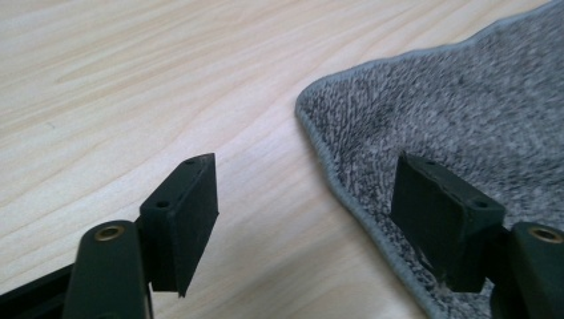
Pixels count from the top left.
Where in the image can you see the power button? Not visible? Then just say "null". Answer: null
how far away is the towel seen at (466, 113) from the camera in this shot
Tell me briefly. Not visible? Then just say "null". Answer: The depth is 15.4 centimeters.
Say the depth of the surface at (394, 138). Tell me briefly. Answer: Somewhere near 14.7 centimeters.
